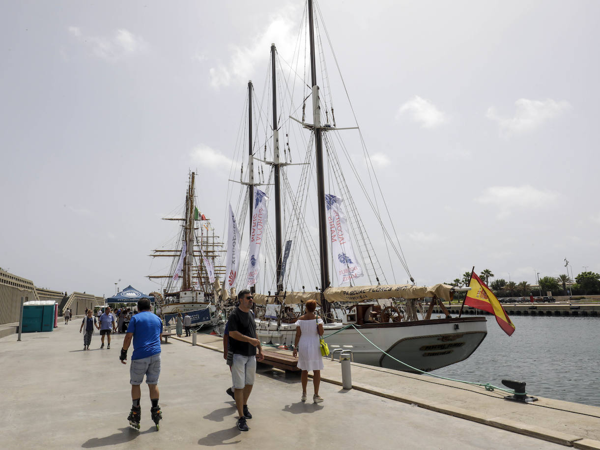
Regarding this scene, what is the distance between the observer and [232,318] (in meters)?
6.07

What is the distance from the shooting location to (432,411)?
658cm

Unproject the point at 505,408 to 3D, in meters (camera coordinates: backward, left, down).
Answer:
(-6.58, -3.41, 3.05)

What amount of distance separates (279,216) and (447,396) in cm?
2423

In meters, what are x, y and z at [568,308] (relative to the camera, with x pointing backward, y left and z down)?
(-71.67, -48.23, 15.05)

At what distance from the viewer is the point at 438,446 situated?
493 cm

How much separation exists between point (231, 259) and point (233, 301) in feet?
10.1

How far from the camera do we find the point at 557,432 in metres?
5.31

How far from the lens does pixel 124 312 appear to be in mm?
26765

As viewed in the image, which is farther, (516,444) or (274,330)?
(274,330)

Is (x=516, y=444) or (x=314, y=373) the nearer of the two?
(x=516, y=444)

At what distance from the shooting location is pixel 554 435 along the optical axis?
5160 millimetres

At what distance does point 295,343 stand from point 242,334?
1995 millimetres

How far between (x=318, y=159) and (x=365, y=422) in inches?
734

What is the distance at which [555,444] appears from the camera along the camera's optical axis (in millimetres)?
5001

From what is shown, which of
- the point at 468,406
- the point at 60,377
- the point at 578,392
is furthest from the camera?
the point at 578,392

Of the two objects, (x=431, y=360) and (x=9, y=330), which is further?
(x=9, y=330)

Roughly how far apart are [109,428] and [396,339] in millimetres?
11502

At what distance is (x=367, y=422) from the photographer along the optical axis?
19.6 ft

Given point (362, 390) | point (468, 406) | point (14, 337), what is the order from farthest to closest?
point (14, 337), point (362, 390), point (468, 406)

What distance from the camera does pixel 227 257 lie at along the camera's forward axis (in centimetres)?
2875

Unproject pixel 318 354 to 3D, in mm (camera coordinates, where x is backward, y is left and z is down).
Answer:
(-7444, -344, 2482)

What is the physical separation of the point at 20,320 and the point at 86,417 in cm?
1977
